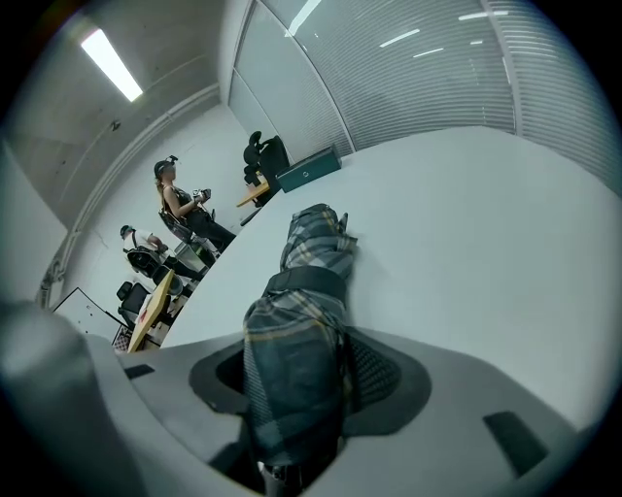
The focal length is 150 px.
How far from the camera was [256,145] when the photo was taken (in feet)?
2.341

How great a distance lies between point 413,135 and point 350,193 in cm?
49.2

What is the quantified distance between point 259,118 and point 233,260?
2225 mm

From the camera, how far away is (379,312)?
0.361ft

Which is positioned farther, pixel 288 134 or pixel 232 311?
pixel 288 134

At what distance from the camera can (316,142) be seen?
1.230m

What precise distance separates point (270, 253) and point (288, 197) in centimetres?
29.2

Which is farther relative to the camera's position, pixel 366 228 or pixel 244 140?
pixel 244 140

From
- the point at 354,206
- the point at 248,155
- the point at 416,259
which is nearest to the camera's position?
the point at 416,259

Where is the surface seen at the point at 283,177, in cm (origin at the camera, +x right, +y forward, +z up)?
(-10.4, 50.5, 27.4)

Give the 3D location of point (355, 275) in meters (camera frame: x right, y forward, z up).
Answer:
(0.046, 0.149, -0.025)

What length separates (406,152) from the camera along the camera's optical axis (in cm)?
31.8

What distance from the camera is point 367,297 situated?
12.4 cm

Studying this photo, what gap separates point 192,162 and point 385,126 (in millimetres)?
2908

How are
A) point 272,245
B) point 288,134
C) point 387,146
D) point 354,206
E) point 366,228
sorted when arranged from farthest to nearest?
point 288,134 > point 387,146 > point 272,245 > point 354,206 > point 366,228

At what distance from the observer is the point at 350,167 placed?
42.4 centimetres

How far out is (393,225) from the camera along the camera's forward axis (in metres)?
0.170

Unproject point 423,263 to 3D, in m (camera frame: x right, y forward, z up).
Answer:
(0.104, 0.117, -0.012)

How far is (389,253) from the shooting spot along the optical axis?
145 mm

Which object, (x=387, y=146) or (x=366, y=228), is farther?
(x=387, y=146)

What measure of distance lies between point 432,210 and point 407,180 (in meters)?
0.110

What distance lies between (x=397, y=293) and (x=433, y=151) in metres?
0.392

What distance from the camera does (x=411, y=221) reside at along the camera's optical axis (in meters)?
0.159
